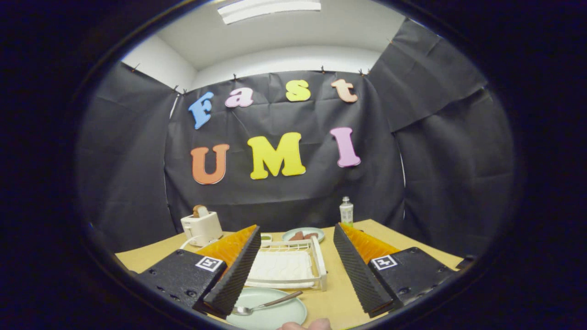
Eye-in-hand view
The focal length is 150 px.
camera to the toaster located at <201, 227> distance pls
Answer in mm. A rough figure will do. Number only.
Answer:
497
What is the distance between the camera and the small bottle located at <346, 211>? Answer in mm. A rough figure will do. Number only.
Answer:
577
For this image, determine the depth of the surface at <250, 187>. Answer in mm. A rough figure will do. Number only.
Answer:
880
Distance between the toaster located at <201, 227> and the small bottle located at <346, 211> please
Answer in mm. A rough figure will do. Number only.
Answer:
639
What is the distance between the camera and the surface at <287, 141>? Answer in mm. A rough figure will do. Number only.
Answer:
935
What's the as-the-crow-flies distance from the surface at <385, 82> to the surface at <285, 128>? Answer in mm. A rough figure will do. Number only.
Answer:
918
